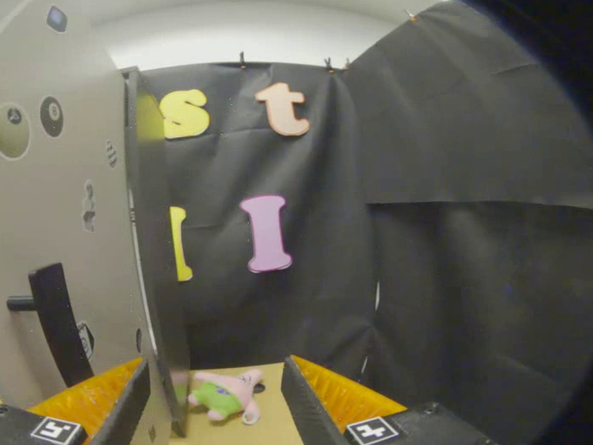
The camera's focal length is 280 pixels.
[request] Measure how far the point at column 445, row 318 and the point at column 250, row 287 are from each other. Report lengths in cm.
[reply] Looks like 66.0 centimeters.
[request] From where this photo was taken, how far away is the point at column 445, row 318 in cm?
[reply] Roughly 71.3 centimeters from the viewpoint.
[request] Less than 200 centimeters from the camera: is that where the point at column 423, row 180 is? (yes/no)
[reply] yes
[request] Would you say the point at column 30, row 217 or the point at column 2, row 330 is farther from the camera?
[reply] The point at column 30, row 217 sits farther back.
[request] How far is the point at column 27, row 240 from where the picture was taken in cm?
[reply] 11.2 centimeters from the camera.
[request] Hey, which is nearer the camera, the point at column 250, row 287 or the point at column 90, row 103?
[reply] Pretty sure it's the point at column 90, row 103.
